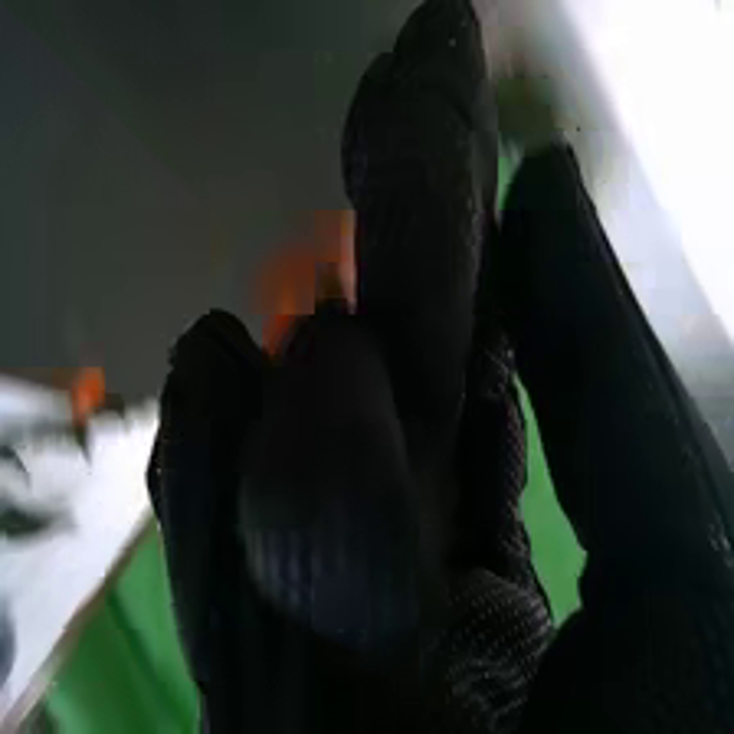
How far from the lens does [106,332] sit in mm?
190

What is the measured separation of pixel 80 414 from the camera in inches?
8.16

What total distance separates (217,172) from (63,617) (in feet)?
1.040

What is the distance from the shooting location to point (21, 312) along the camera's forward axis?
147 millimetres

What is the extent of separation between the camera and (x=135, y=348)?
0.214 m

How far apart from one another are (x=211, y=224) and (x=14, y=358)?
93mm

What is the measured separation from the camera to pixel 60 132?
0.415 ft

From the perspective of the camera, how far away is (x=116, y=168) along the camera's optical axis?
0.149 m

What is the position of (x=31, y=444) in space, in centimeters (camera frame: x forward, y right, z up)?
(18.9, -17.5, -2.3)

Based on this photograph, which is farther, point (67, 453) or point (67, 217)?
point (67, 453)

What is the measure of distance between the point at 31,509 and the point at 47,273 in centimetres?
12.2

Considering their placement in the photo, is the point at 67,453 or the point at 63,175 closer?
the point at 63,175

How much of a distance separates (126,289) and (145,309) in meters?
0.019

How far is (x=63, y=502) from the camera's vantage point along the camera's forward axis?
0.791ft

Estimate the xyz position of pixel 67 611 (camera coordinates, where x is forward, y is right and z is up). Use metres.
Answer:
(0.341, -0.282, -0.129)

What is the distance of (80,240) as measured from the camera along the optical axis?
152 millimetres

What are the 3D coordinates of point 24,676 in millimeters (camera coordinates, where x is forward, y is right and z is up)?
(345, -324, -164)

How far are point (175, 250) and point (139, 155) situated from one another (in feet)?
0.157

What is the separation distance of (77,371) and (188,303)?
6.1 cm

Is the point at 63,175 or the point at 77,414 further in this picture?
the point at 77,414

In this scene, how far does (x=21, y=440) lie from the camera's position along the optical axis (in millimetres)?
183
